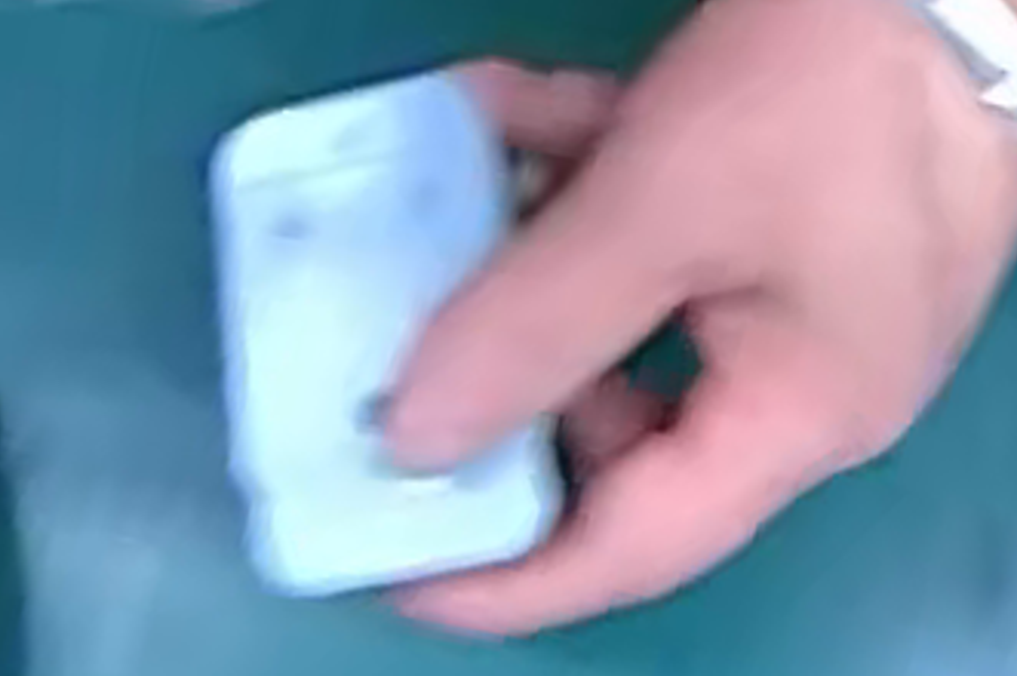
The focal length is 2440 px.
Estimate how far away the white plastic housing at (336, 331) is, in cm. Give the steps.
Opposite edges: (332, 94), (414, 584)
Physical span ≈ 7.1 cm
Span in the image = √((414 − 332)² + (584 − 94)²) = 497 px
Distance from the camera = focal length × physical span ÷ span in the image = 2440 × 7.1 ÷ 497 = 34.9 cm
